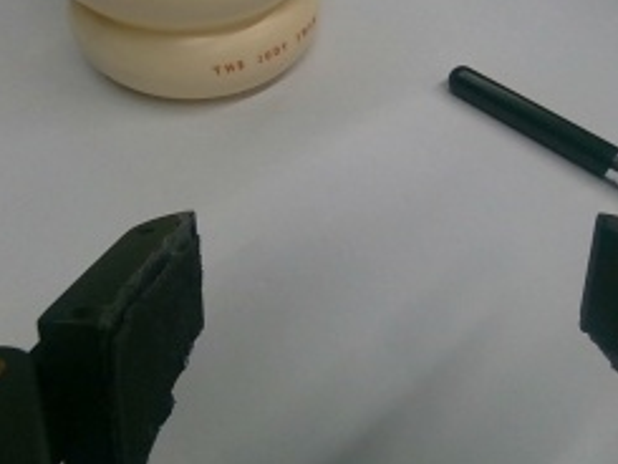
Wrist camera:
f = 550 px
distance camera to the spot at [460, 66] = 23 centimeters.
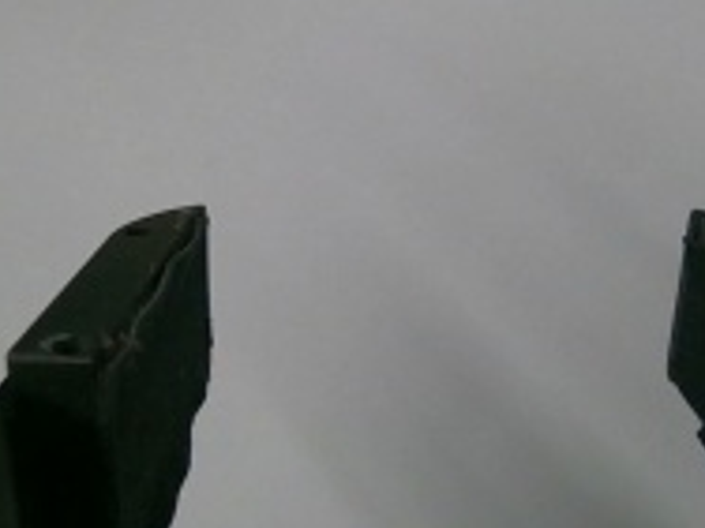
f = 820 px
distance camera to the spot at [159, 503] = 8 centimeters.
